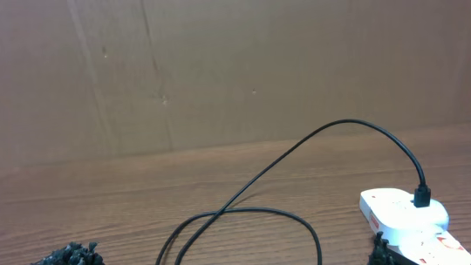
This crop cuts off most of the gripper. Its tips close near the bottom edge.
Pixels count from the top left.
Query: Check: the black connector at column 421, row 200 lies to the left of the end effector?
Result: no
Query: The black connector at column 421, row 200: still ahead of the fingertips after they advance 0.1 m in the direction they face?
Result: yes
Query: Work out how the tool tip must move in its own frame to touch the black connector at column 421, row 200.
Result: right by 0.190 m, down by 0.087 m, forward by 0.169 m
